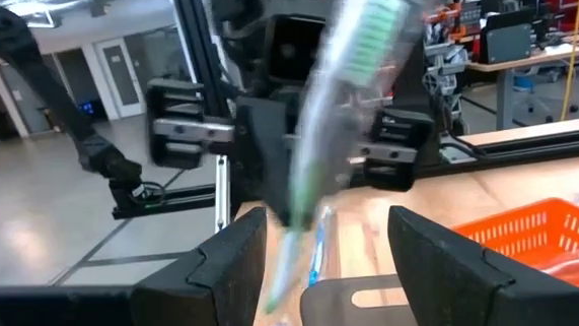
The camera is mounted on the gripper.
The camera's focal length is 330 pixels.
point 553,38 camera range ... 2.02 m.
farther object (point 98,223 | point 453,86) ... Point 98,223.
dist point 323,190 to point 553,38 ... 2.62 m.
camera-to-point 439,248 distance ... 0.07 m.
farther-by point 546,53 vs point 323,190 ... 1.69 m.
